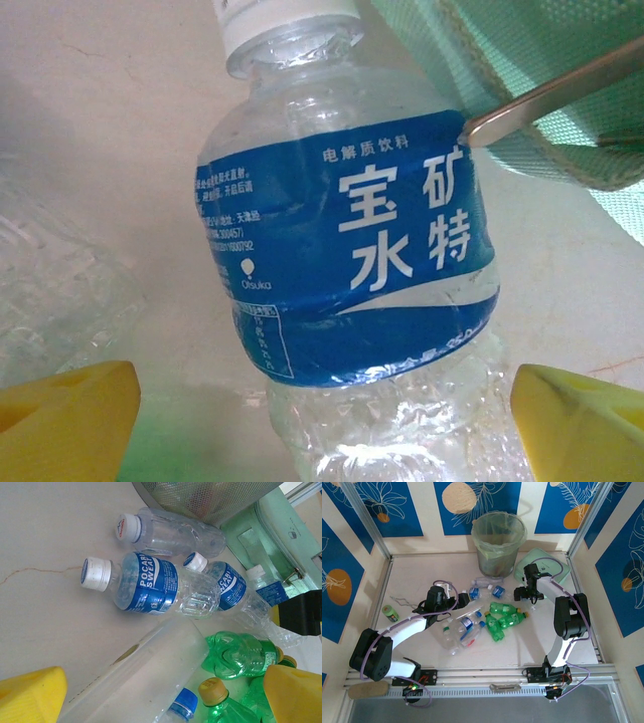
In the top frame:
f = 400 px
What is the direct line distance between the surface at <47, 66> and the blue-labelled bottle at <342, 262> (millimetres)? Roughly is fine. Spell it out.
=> One hundred fourteen millimetres
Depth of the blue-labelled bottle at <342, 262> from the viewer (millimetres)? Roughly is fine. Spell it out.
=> Seventy-two millimetres
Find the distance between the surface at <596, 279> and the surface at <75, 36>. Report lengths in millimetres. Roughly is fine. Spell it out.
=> One hundred eighty-one millimetres
